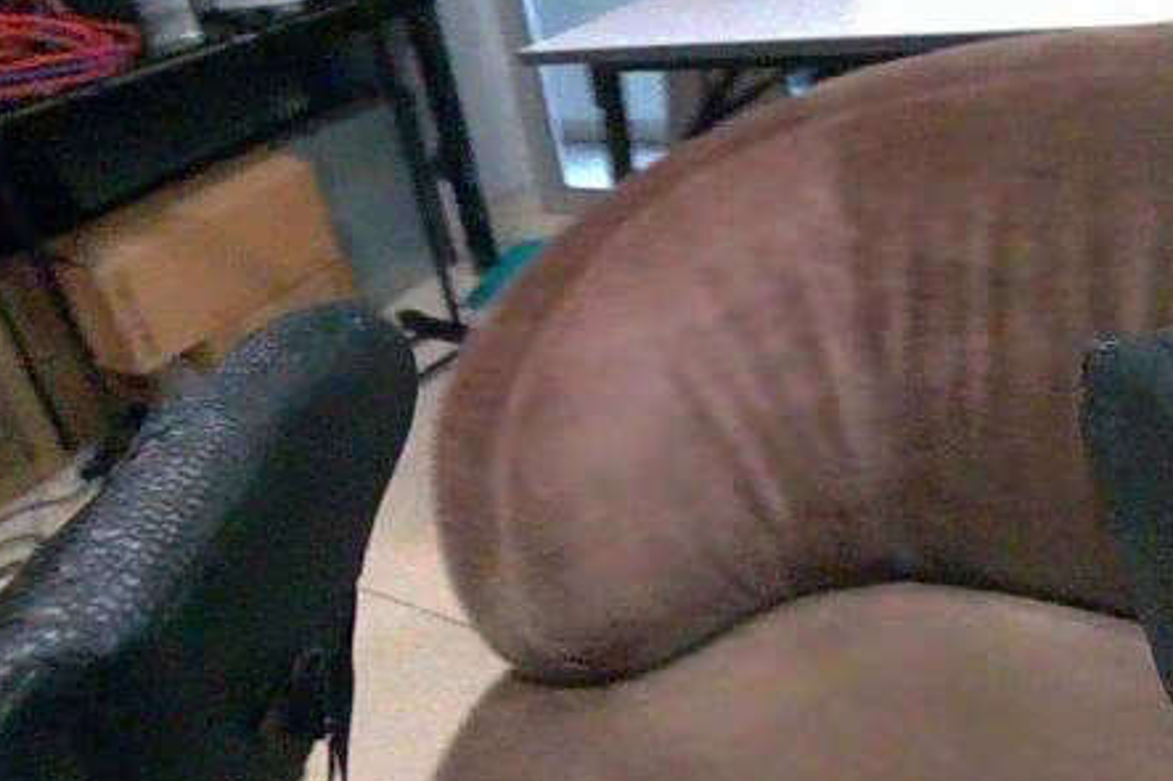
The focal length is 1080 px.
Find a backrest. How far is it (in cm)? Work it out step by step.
Pixel: (782, 379)
Opposite edges: (920, 60), (989, 585)
Size in pixels = sqrt((989 - 920)**2 + (585 - 60)**2) = 530 px
Physical size ~ 38.0 cm
Distance from the camera = focal length * physical size / size in pixels = 1080 * 38.0 / 530 = 77.4 cm
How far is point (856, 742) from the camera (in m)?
0.644
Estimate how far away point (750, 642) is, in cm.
76.0
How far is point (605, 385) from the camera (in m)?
0.722
